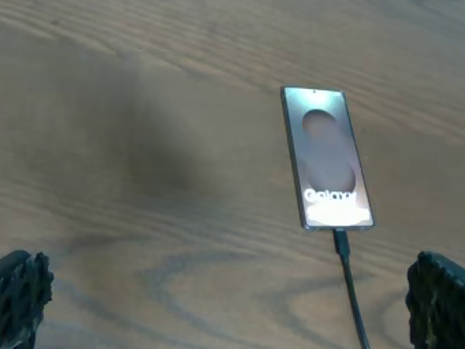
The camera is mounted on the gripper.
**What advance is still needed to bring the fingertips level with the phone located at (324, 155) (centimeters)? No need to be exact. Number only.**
34

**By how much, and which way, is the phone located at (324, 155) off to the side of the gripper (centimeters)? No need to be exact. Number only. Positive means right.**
10

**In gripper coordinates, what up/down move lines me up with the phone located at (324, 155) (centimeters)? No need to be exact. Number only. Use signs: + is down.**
17

